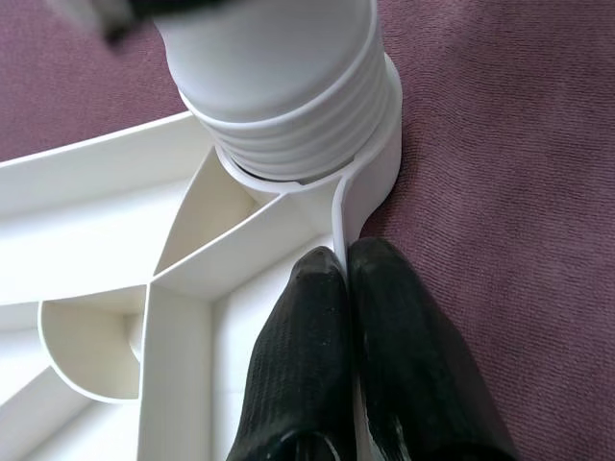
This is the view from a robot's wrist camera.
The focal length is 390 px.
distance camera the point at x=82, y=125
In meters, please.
Around 0.226 meters.
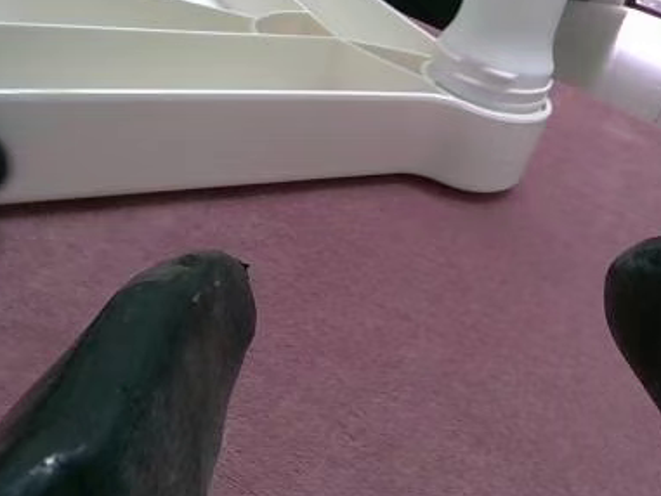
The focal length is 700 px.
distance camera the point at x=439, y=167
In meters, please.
Around 0.290 meters.
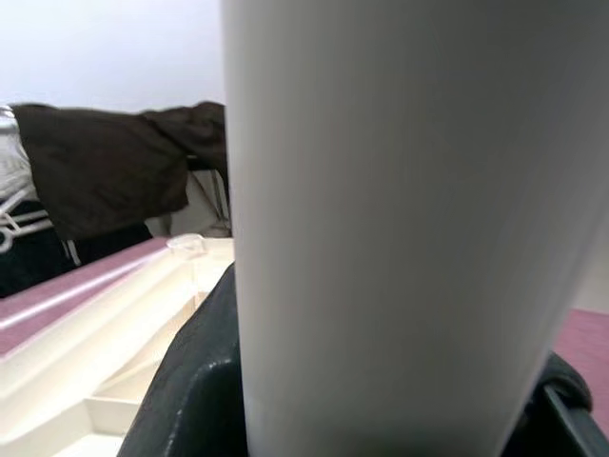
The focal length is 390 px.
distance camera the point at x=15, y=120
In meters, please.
Around 0.711 meters.
